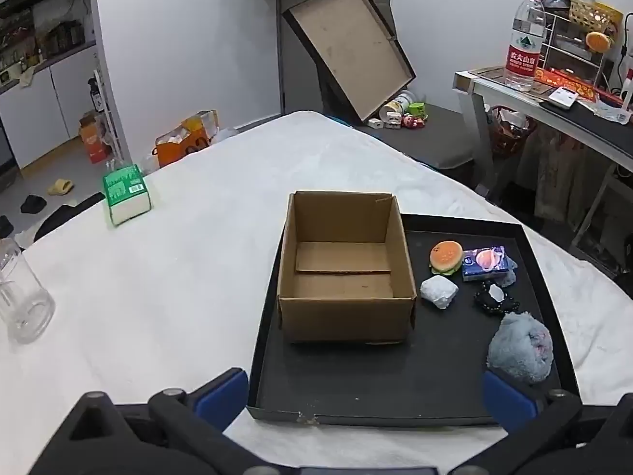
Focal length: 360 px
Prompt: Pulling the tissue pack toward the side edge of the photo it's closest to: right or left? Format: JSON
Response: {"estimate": "right"}

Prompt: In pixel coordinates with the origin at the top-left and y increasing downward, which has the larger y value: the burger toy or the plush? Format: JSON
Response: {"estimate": "the plush"}

